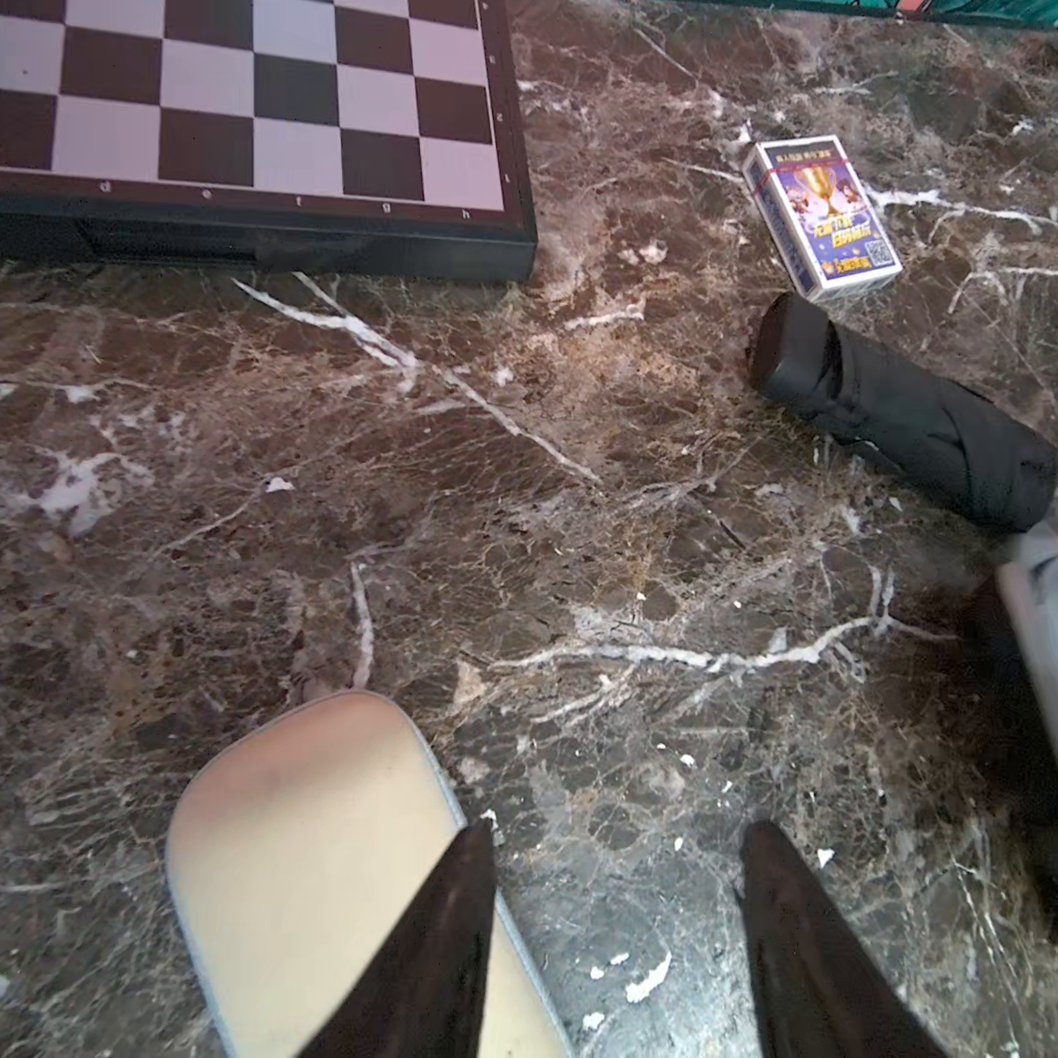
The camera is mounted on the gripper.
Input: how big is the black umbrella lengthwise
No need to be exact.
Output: About 169 mm.
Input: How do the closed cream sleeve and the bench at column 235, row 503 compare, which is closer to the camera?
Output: The closed cream sleeve.
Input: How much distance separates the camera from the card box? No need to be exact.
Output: About 336 mm.
